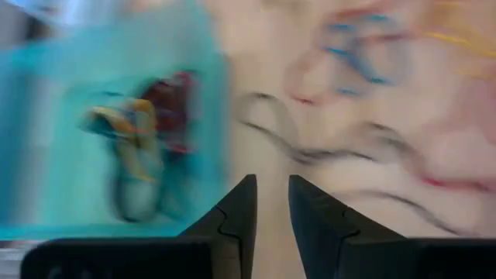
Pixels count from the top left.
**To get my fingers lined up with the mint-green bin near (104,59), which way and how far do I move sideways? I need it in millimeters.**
Left by 185 millimeters

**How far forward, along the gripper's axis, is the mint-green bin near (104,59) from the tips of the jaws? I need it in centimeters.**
21.5 centimeters

